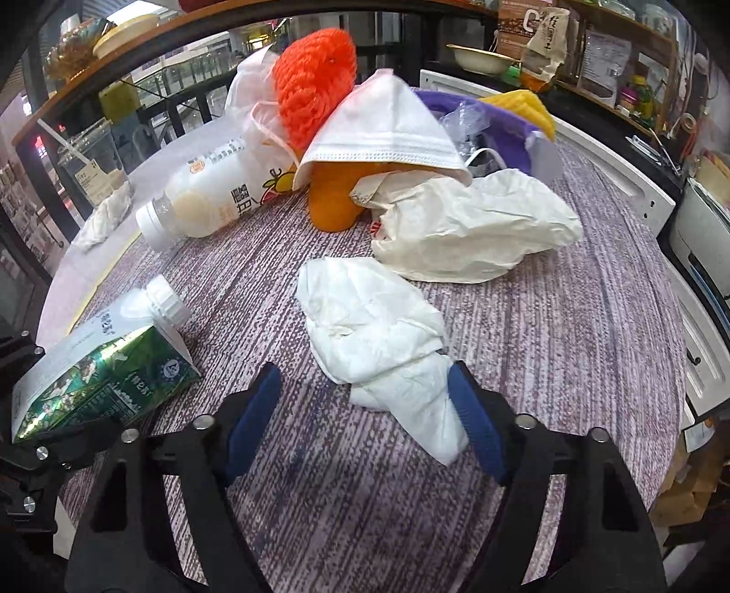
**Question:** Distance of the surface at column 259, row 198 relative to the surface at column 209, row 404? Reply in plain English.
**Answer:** The distance is about 147 mm.

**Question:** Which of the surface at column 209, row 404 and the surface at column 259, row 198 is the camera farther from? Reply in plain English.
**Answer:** My answer is the surface at column 259, row 198.

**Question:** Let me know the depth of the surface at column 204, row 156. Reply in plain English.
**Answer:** Roughly 159 mm.

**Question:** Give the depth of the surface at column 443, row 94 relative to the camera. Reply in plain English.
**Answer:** Roughly 186 mm from the viewpoint.

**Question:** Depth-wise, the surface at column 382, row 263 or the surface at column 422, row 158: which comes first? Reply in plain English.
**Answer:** It looks like the surface at column 422, row 158 is nearer.

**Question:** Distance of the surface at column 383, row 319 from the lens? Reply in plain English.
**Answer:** Close to 123 mm.

